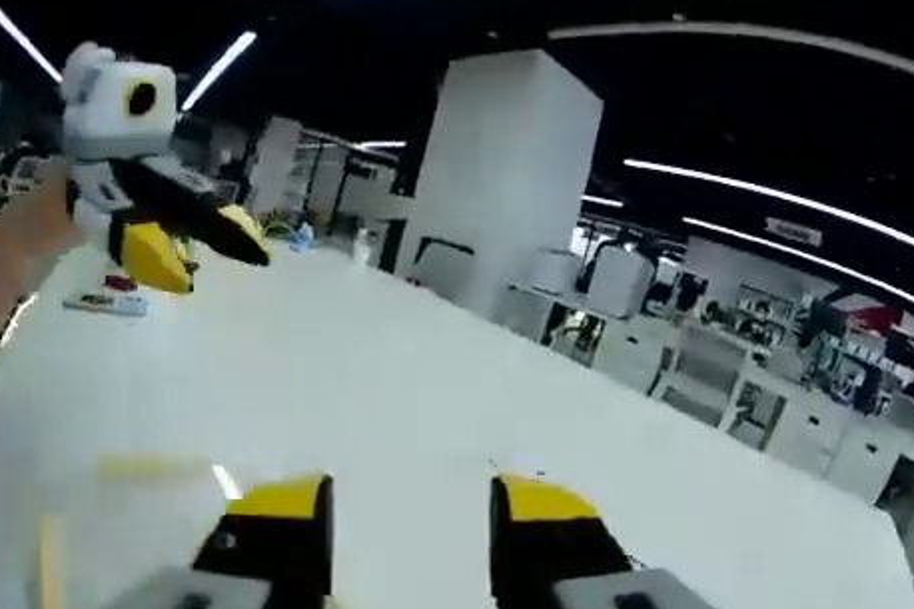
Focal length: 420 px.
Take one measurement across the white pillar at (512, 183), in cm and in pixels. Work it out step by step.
Physical size ≈ 138.9 cm
Edges: (424, 160), (579, 201)
Size in pixels = sqrt((579 - 424)^2 + (201 - 160)^2) = 160 px
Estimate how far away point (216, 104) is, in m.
4.919
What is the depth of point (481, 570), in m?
0.289
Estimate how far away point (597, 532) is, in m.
0.079
